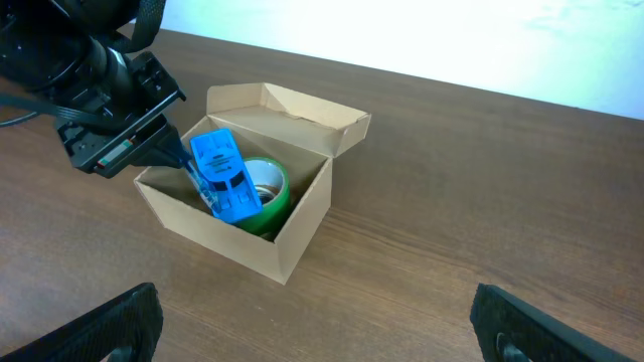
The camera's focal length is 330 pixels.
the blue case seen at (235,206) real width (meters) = 0.051
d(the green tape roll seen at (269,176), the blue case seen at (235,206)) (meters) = 0.078
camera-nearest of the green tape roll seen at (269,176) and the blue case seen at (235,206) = blue case
